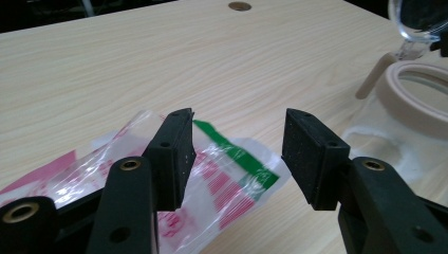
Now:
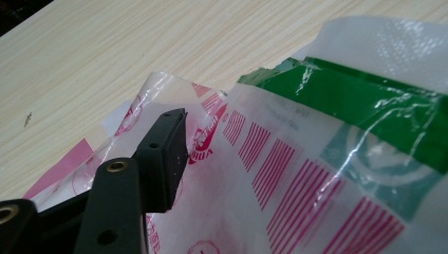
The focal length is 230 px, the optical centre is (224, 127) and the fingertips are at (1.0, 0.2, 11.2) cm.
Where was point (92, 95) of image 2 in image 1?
[62, 121]
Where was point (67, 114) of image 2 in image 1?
[33, 132]
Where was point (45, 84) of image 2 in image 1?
[7, 102]
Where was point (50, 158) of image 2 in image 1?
[10, 166]
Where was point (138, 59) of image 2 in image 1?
[108, 103]
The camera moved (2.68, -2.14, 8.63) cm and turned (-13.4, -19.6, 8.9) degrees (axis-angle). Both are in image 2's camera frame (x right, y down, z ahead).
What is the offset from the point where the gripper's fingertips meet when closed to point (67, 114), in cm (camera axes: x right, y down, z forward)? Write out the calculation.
Same point in image 1: (33, 132)
Lens distortion: small
Corrected for the turn = (33, 132) rotated by (13.4, 19.6, -8.9) degrees = (137, 100)
Shift in x = 137 - 67 = 70 px
Pixels from centre = 137 - 224 = -87 px
Depth = (focal length * move right - pixels from centre * move ahead) / shift = (230 * 2.68 - (-87) * 8.63) / 70 = (616.4 - (-750.81)) / 70 = 1367.21 / 70 = 19.5 cm
Right of the camera = (x - centre x) * depth / focal length = (67 - 224) * 19.5 / 230 = -13.3 cm
Down from the camera = (y - centre y) * depth / focal length = (114 - 127) * 19.5 / 230 = -1.1 cm
From the fingertips = (right, down, depth) - fingertips = (-13.3, -1.1, 19.5) - (1.0, 0.2, 11.2) = (-14.3, -1.3, 8.3) cm
Between the fingers? no
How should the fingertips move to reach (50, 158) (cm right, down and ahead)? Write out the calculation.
Same point in image 1: (10, 166)
Lens distortion: small
Corrected for the turn = (10, 166) rotated by (13.4, 19.6, -8.9) degrees = (130, 129)
Shift in x = 130 - 50 = 80 px
Pixels from centre = 130 - 224 = -94 px
Depth = (focal length * move right - pixels from centre * move ahead) / shift = (230 * 2.68 - (-94) * 8.63) / 80 = (616.4 - (-811.22)) / 80 = 1427.62 / 80 = 17.8 cm
Right of the camera ≈ -13.6 cm
Down from the camera ≈ 2.4 cm
From the fingertips = (right, down, depth) - fingertips = (-13.6, 2.4, 17.8) - (1.0, 0.2, 11.2) = (-14.6, 2.2, 6.6) cm
Between the fingers? no
